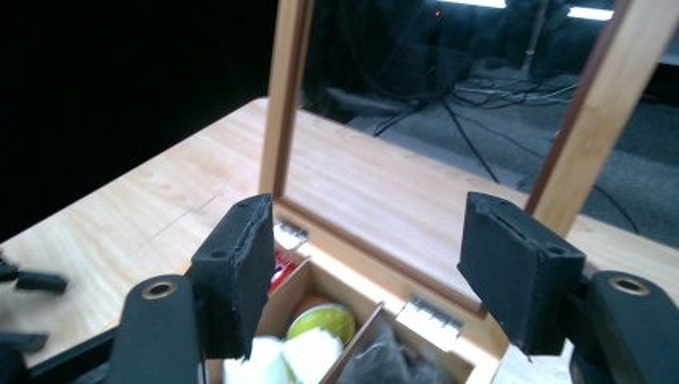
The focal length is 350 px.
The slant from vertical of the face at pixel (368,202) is 65 deg.
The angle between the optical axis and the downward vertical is 47 deg.
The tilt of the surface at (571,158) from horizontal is 63 deg.
